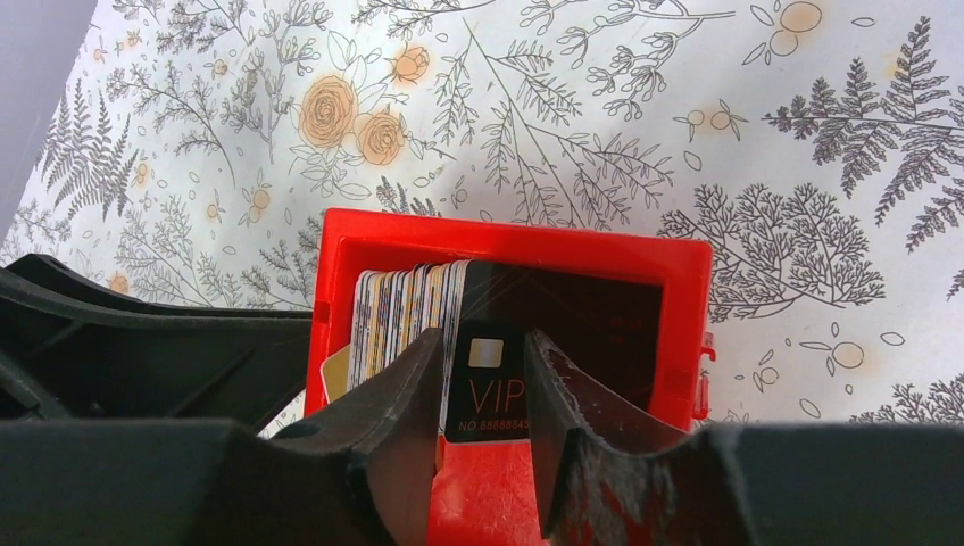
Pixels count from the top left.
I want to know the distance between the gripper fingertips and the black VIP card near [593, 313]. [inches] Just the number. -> 1.3
